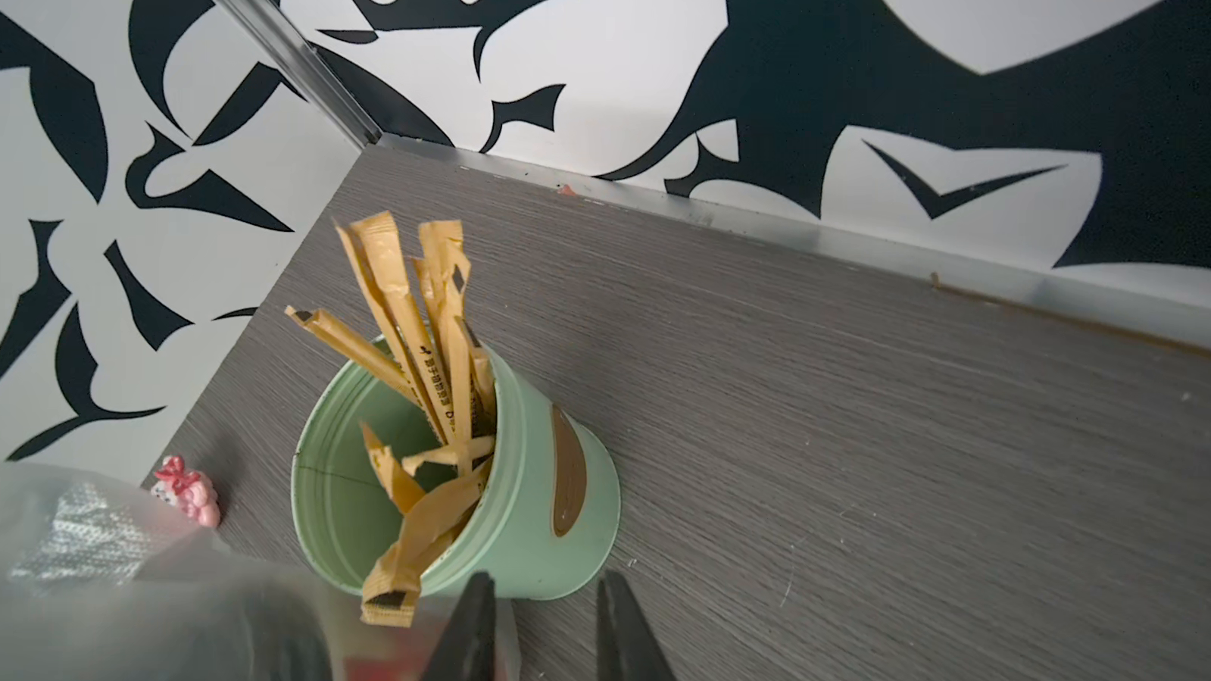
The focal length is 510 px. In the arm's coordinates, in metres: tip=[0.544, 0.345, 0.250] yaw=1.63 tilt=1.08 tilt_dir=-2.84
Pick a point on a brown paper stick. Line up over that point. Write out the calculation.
Brown paper stick: pixel (376, 232)
Where the gripper would land: (728, 635)
Error right in the picture ≈ -0.074 m
Error up in the picture ≈ 0.108 m
Picture right, in the arm's axes = (cos(yaw), sin(yaw)) = (cos(1.63), sin(1.63)) = (-0.059, 0.998)
Picture up, in the arm's axes = (-sin(yaw), cos(yaw)) = (-0.998, -0.059)
Move = error right × picture right + error up × picture up = -0.074 × (-0.059, 0.998) + 0.108 × (-0.998, -0.059) = (-0.103, -0.080) m
New position = tip + move = (0.544, 0.345) + (-0.103, -0.080) = (0.441, 0.265) m
Distance to move = √((-0.103)² + (-0.080)²) = 0.130 m
Lined up to begin with (within 0.02 m)? 0.130 ≥ 0.02, so no
